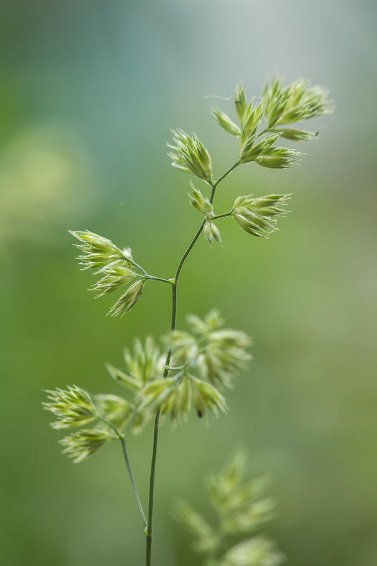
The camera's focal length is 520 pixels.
the spot at pixel (x=132, y=407) or the lower flower cluster seen at (x=152, y=389) farther away:
spot at pixel (x=132, y=407)
depth reading for the curved stem segment seen at (x=128, y=466) (inches):
4.1
d(the curved stem segment seen at (x=128, y=466), the spikelet cluster seen at (x=198, y=369)) (inches):
1.1
